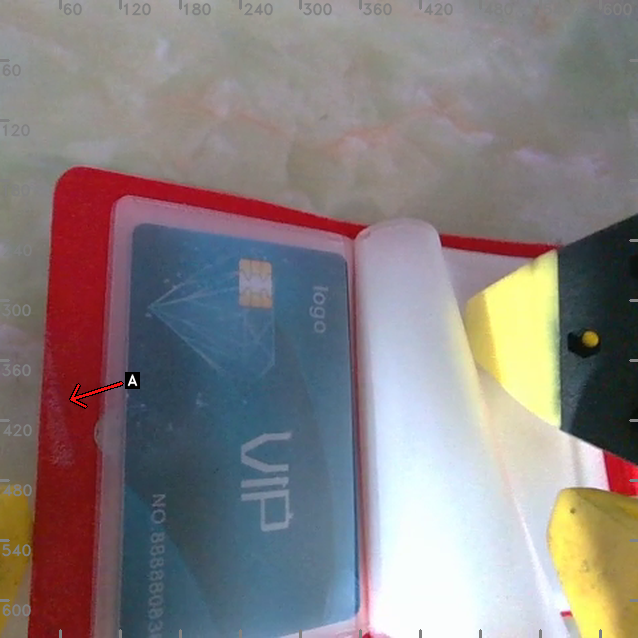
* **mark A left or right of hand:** left
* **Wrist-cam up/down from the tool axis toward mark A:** up
